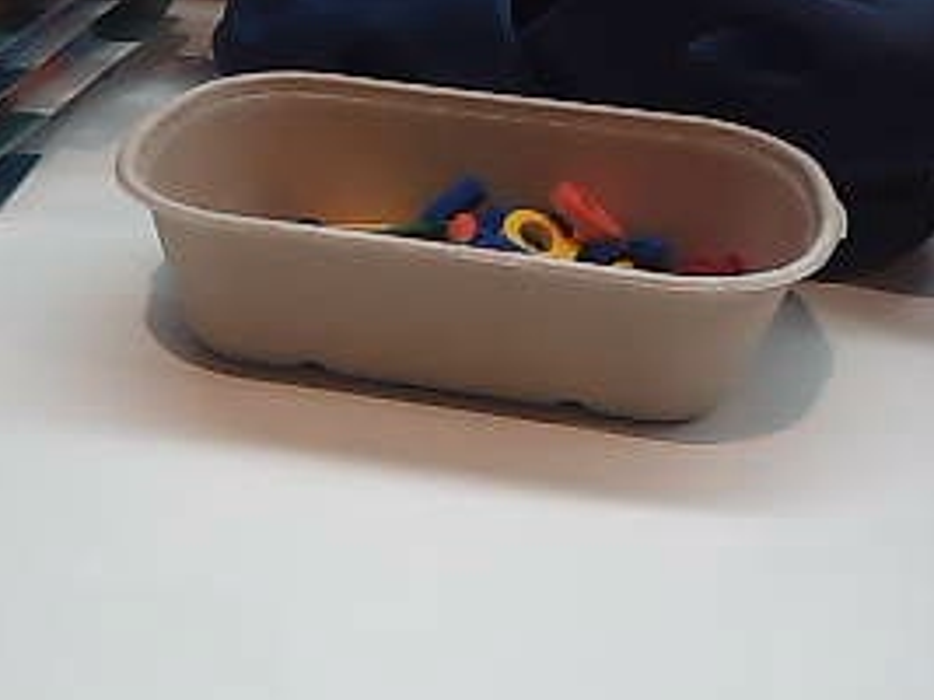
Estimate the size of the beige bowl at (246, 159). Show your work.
True span ≈ 16.3 cm
Edges: (132, 192), (787, 286)
Span in the image = √((787 − 132)² + (286 − 192)²) = 662 px
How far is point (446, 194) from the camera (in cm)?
47.6
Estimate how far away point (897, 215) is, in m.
0.489
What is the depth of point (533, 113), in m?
0.470
